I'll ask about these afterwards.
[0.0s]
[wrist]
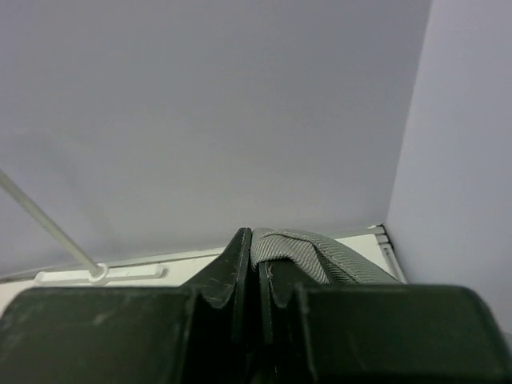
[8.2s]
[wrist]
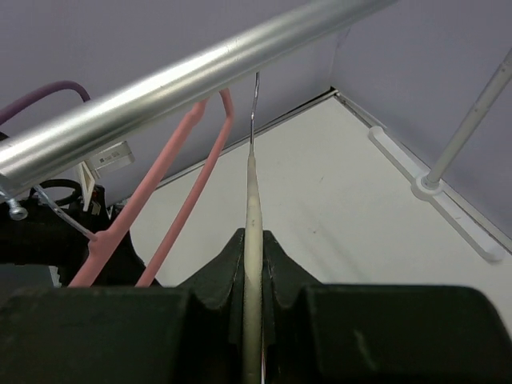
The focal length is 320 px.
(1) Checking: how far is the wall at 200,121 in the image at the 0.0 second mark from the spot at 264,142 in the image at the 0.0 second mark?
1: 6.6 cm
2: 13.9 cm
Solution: 2: 13.9 cm
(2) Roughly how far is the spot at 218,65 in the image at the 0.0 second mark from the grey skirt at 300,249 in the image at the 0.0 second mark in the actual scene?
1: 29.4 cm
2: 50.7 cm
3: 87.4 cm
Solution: 2: 50.7 cm
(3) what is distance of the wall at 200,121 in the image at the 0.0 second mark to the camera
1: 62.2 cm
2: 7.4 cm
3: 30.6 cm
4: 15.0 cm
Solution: 1: 62.2 cm
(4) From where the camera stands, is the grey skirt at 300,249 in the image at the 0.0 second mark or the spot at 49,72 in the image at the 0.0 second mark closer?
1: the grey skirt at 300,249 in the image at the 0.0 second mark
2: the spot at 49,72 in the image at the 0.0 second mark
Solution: 1: the grey skirt at 300,249 in the image at the 0.0 second mark
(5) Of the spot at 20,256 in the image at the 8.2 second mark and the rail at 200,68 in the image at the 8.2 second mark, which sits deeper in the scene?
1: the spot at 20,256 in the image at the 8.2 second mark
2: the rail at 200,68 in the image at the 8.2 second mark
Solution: 1: the spot at 20,256 in the image at the 8.2 second mark
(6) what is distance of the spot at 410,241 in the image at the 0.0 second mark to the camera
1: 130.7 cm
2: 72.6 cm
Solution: 2: 72.6 cm
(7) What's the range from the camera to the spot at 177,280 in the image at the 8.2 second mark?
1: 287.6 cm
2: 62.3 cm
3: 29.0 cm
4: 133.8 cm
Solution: 2: 62.3 cm
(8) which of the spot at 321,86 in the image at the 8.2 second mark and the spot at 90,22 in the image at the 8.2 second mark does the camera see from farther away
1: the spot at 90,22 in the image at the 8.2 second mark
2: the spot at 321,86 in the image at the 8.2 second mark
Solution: 2: the spot at 321,86 in the image at the 8.2 second mark
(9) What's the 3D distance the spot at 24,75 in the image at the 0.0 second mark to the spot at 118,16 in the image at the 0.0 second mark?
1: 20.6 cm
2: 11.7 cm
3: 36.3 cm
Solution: 1: 20.6 cm
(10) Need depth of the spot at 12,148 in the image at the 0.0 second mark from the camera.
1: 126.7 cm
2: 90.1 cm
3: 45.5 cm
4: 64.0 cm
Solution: 4: 64.0 cm
